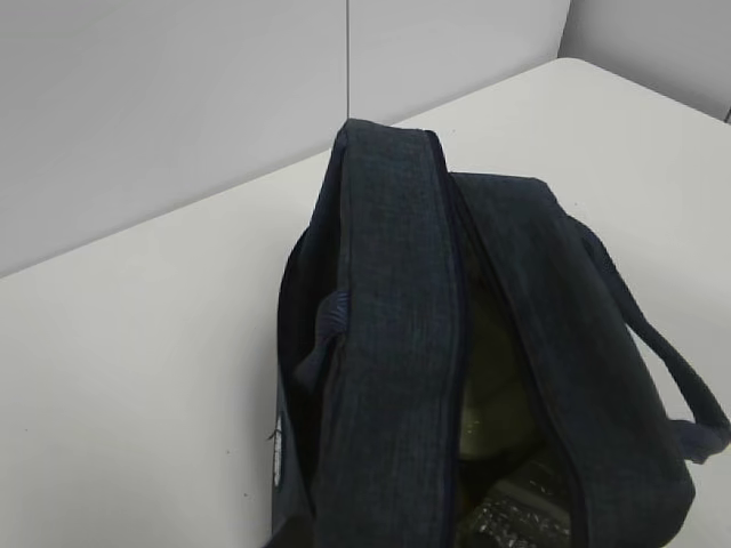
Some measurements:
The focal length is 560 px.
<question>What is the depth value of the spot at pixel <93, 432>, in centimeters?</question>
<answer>35.8 centimeters</answer>
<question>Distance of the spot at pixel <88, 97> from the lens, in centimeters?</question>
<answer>41.6 centimeters</answer>
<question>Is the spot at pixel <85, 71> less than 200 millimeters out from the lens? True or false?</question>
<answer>false</answer>
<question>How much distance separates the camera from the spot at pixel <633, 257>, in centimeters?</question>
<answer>47.9 centimeters</answer>
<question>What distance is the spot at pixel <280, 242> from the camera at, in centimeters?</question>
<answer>46.5 centimeters</answer>
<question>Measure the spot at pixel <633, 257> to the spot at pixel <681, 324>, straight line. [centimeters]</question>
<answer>6.9 centimeters</answer>
